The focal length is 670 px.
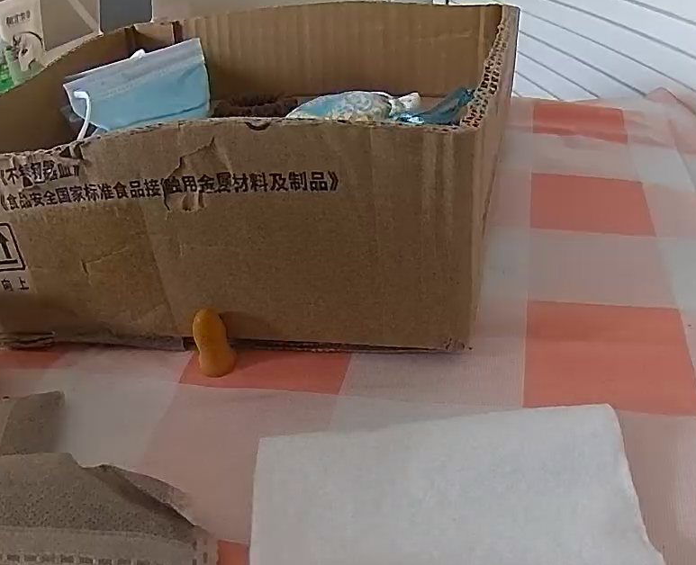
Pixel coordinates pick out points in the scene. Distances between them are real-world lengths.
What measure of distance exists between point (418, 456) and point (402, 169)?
75 mm

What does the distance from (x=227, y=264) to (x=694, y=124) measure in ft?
1.117

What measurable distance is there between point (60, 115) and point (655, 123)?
1.160ft

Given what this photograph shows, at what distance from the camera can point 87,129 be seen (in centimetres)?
30.6

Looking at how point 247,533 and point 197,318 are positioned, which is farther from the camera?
point 197,318

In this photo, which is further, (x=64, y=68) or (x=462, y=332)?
(x=64, y=68)

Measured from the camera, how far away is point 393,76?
40.4 centimetres

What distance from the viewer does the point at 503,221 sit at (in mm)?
281

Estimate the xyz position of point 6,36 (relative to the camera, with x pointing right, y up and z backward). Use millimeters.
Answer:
(-381, 288, -641)

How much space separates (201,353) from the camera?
21.3cm

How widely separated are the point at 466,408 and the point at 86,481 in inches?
4.26

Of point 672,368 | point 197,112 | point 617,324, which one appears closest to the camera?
point 672,368

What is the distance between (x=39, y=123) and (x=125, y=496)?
10.53 inches

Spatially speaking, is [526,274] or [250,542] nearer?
[250,542]

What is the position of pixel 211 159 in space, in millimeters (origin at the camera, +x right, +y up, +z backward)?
(-39, 35, -185)

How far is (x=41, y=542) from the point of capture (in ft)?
0.460

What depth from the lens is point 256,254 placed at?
0.652ft

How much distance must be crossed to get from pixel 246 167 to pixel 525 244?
12.9cm

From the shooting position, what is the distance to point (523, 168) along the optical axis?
0.327 m

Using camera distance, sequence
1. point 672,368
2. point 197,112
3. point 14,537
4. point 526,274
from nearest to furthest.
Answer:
point 14,537, point 672,368, point 526,274, point 197,112

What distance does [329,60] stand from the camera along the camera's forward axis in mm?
407

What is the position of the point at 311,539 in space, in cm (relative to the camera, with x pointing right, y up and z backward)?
(-1.0, -5.9, -14.9)

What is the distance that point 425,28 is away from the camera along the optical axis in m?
0.385
